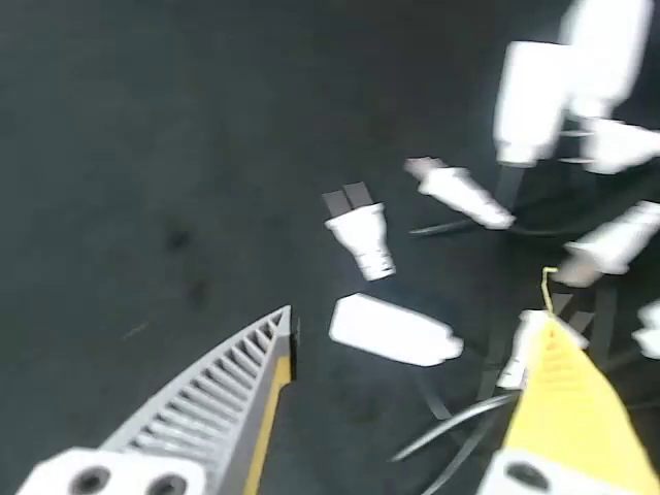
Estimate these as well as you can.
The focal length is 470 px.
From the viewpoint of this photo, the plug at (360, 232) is 26.1 cm away.
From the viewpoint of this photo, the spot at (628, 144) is 22.3 cm away.
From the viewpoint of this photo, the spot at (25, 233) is 32.0 cm away.
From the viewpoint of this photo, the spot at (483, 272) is 24.3 cm away.
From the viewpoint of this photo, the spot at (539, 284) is 23.6 cm away.
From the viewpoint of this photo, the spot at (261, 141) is 28.6 cm away.
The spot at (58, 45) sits 33.7 cm from the camera.
